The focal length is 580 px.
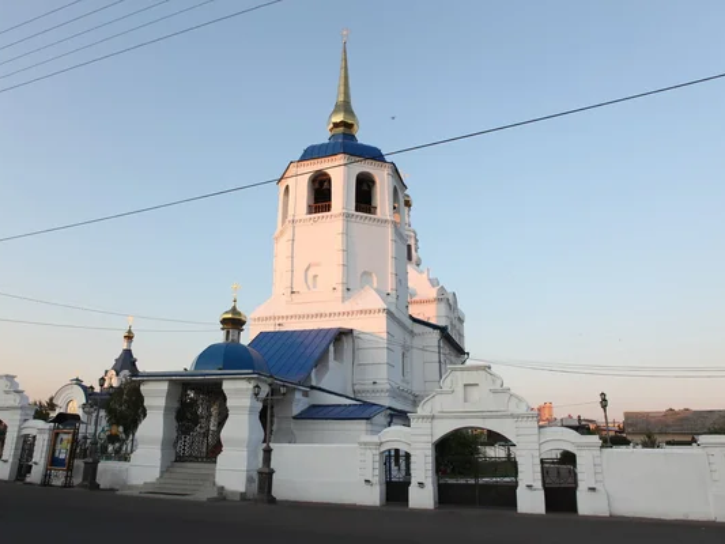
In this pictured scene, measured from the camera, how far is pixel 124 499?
14.3 meters

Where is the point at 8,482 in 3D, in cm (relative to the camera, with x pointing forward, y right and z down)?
(1886, -1176, 699)

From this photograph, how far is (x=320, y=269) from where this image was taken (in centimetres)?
2683

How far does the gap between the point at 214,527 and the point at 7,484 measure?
11839 mm

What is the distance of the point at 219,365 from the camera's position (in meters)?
17.2

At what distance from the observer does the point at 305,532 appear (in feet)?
31.8

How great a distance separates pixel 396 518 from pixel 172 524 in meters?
4.59

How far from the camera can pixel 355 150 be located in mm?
27924

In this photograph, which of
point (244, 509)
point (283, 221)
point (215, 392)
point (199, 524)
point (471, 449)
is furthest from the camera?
point (283, 221)

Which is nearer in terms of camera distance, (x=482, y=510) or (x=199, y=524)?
(x=199, y=524)

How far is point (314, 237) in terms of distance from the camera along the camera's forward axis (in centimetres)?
2710

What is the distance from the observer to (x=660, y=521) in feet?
41.2

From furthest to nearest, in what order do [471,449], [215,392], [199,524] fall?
[471,449] > [215,392] > [199,524]

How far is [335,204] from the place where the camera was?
2704cm

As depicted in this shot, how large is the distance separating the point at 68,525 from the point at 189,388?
8.64 metres

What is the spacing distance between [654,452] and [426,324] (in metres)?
18.0

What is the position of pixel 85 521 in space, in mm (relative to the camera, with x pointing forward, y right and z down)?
(10062, -4904, 4411)

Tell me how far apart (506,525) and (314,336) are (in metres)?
13.6

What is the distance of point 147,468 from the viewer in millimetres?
16665

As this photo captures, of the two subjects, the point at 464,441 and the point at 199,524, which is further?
the point at 464,441

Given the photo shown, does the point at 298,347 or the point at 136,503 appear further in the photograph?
the point at 298,347

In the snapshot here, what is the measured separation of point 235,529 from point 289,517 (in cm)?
229

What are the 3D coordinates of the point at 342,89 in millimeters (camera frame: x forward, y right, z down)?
(31840, -1134, -10096)
